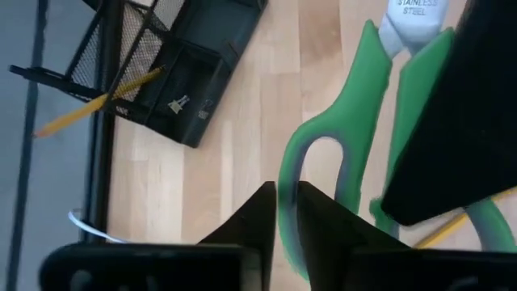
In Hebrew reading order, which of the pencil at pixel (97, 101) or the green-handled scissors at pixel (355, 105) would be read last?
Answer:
The pencil
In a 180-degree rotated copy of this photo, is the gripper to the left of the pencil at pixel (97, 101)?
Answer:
Yes
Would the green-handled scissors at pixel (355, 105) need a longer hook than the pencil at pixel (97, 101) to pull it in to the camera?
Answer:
No
